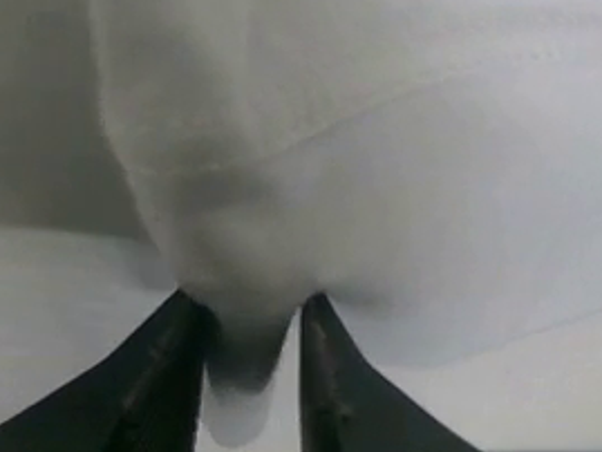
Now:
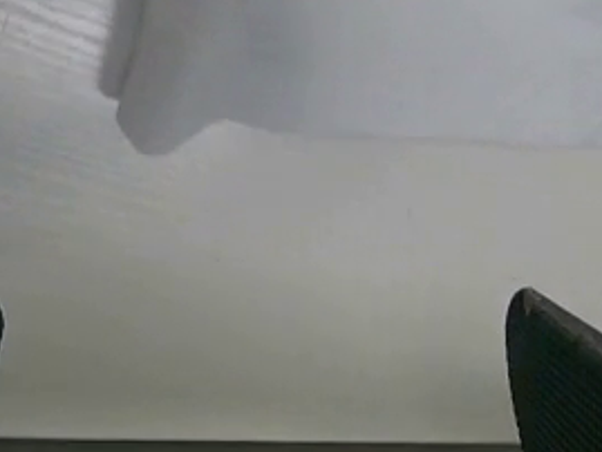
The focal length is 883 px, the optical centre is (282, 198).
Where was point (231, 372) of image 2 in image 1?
out of view
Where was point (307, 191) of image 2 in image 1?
hidden
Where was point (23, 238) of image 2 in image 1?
out of view
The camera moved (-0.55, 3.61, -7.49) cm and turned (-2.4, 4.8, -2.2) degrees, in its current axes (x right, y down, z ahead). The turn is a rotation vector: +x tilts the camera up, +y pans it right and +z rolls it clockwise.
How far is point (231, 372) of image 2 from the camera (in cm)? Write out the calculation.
Match in image 1: out of view, so can't triangulate
Estimated depth ≈ 33.5 cm
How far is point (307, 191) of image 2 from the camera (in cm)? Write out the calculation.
Match in image 1: hidden, so can't triangulate
Estimated depth ≈ 28.5 cm
